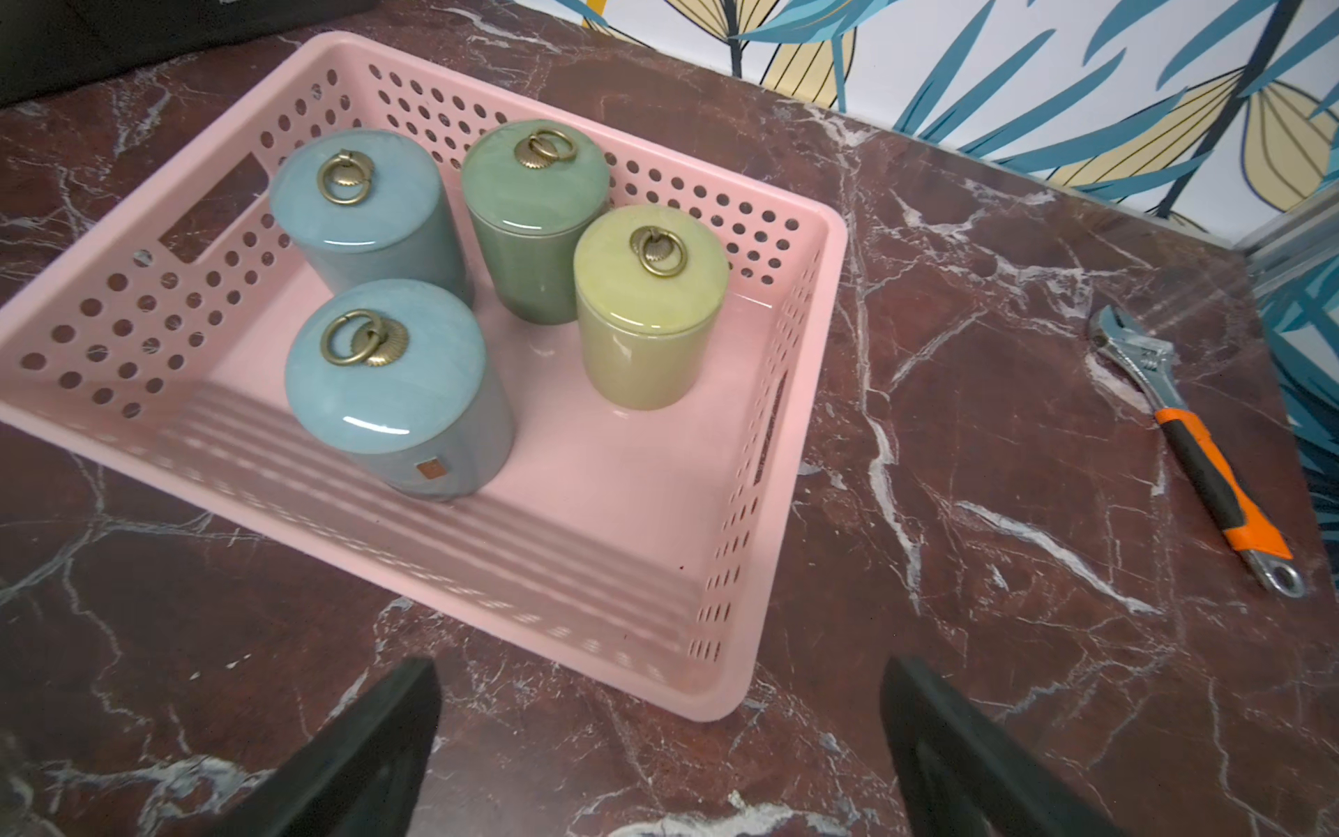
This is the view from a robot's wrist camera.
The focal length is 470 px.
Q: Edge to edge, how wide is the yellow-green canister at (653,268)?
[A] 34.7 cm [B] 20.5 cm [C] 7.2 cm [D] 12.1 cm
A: [C] 7.2 cm
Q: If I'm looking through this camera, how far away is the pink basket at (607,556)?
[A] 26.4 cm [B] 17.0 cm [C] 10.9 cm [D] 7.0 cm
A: [A] 26.4 cm
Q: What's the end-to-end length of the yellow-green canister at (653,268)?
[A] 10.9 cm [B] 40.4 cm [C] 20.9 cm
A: [A] 10.9 cm
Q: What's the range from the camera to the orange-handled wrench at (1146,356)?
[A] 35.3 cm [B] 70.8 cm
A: [A] 35.3 cm
